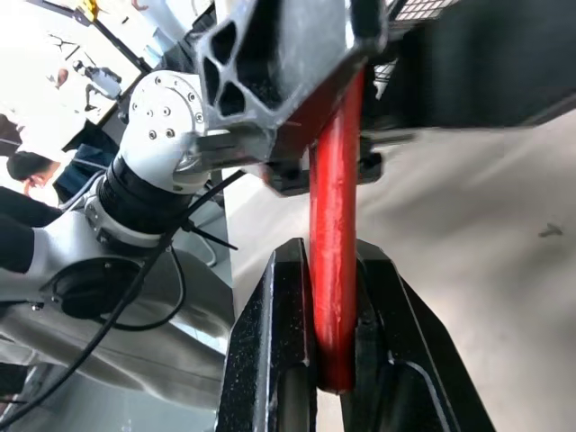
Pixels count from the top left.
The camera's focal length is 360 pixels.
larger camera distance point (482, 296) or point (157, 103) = point (157, 103)
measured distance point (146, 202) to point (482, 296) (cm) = 19.4
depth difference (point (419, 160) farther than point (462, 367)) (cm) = 16.8
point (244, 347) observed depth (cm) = 6.1
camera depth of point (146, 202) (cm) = 22.5
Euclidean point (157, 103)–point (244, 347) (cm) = 17.6
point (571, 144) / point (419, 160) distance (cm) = 7.7
